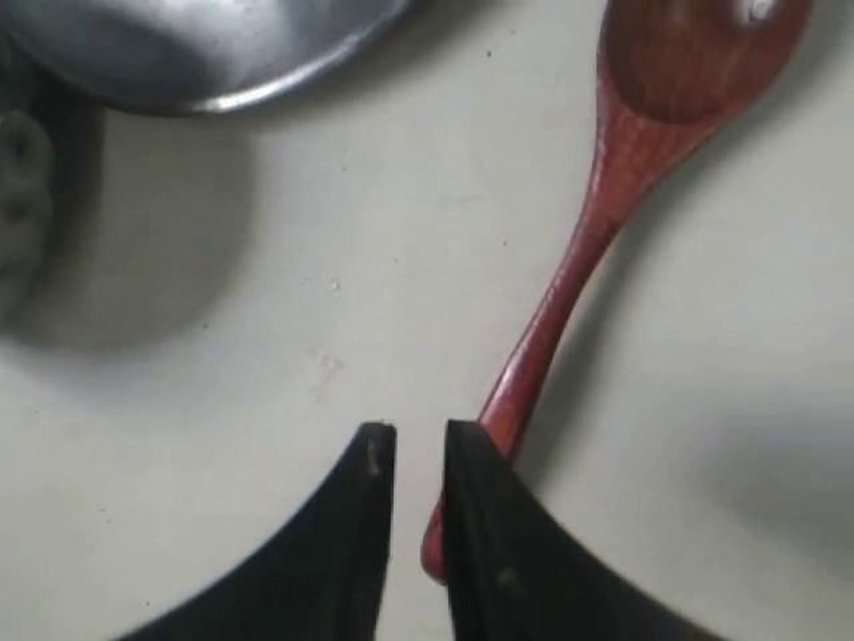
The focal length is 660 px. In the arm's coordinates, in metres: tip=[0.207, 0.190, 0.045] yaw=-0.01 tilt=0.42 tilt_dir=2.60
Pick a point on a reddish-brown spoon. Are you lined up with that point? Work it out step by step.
Reddish-brown spoon: at (683, 63)
Spot straight below the gripper: (484, 400)
Error right in the picture ≈ 0.039 m
Error up in the picture ≈ 0.076 m
Picture right, in the arm's axes = (cos(yaw), sin(yaw)) = (cos(-0.01), sin(-0.01)) = (1.000, -0.010)
Picture up, in the arm's axes = (-sin(yaw), cos(yaw)) = (0.010, 1.000)
Move = error right * picture right + error up * picture up = 0.039 * (1.000, -0.010) + 0.076 * (0.010, 1.000) = (0.040, 0.076) m
New position = tip + move = (0.207, 0.190) + (0.040, 0.076) = (0.247, 0.266) m
Length of the move = sqrt(0.040^2 + 0.076^2) = 0.086 m
Lined up (within 0.02 m)? 0.086 >= 0.02, so no
